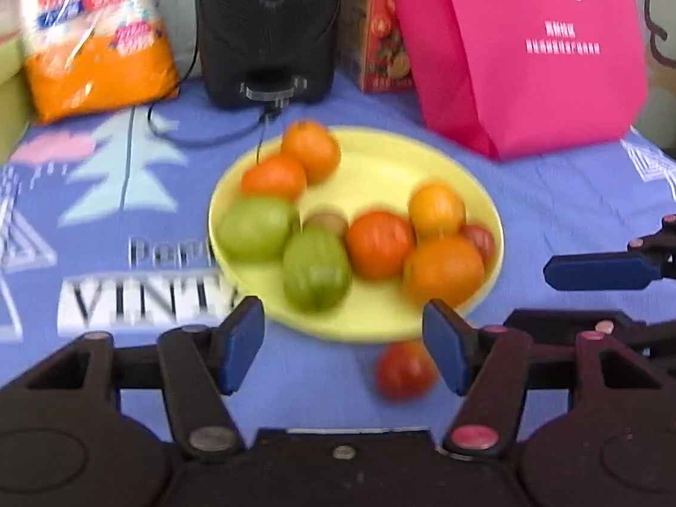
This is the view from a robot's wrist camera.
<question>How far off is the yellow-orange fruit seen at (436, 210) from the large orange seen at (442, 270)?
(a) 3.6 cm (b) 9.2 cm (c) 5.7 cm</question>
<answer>a</answer>
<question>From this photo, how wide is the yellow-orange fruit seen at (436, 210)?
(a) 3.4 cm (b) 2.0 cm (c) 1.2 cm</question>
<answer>a</answer>
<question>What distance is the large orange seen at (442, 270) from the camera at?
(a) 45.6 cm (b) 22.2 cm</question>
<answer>b</answer>
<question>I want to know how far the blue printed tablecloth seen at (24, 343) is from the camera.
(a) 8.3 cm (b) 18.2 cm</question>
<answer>b</answer>
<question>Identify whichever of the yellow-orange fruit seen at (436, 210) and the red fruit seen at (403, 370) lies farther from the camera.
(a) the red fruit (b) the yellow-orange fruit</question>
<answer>b</answer>
